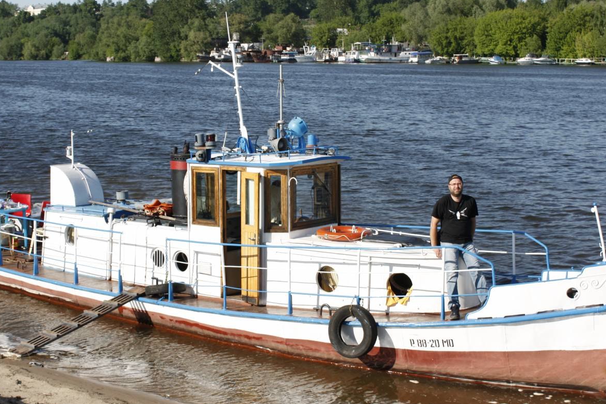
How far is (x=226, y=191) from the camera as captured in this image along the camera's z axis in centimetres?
1430

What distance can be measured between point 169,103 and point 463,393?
2106 inches

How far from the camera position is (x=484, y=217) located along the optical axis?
2539 cm

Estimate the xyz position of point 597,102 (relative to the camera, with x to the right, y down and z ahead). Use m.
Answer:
(24.62, -8.33, 65.86)

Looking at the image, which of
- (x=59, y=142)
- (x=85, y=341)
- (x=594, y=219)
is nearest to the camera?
(x=85, y=341)

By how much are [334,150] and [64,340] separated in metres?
6.51

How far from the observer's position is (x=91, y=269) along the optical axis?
16686mm

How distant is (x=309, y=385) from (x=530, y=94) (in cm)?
6594

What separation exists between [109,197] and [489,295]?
18.5 meters

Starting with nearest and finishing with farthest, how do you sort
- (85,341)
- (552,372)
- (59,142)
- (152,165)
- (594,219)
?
1. (552,372)
2. (85,341)
3. (594,219)
4. (152,165)
5. (59,142)

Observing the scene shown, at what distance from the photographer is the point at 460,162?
117 ft

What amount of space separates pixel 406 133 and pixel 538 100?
27797 millimetres

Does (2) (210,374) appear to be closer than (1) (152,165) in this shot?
Yes

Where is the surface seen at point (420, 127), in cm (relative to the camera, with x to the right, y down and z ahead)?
(717, -458, 4803)

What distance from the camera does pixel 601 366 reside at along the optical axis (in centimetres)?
1205

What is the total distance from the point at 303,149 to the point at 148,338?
15.6ft

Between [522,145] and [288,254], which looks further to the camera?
[522,145]

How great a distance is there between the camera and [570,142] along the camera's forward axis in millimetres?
42670

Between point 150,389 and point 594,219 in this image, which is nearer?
point 150,389

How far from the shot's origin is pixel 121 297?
49.2 ft

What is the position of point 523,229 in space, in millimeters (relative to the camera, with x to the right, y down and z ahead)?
(6697, 828, 24009)

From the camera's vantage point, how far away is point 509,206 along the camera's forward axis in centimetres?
2710

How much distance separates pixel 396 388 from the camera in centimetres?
1297
